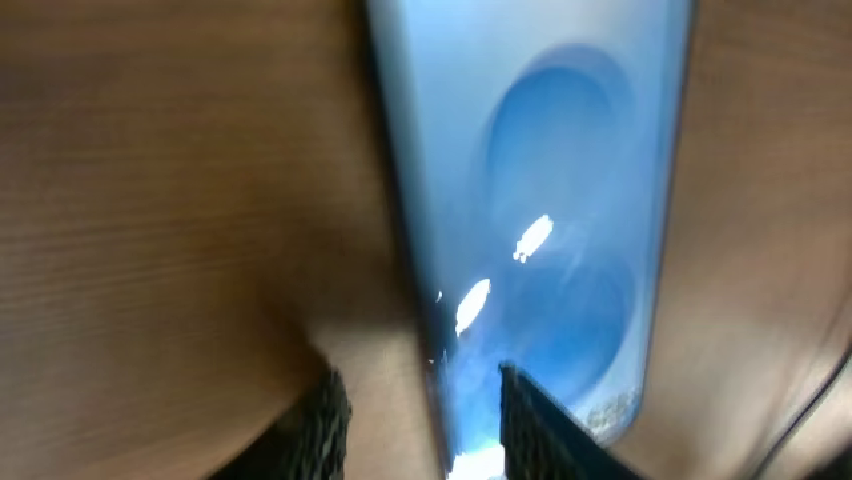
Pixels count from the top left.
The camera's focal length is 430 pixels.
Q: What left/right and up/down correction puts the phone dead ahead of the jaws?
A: 2.3 centimeters to the right and 6.1 centimeters up in the gripper's own frame.
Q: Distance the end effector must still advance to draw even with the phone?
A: Around 2.8 centimeters forward.
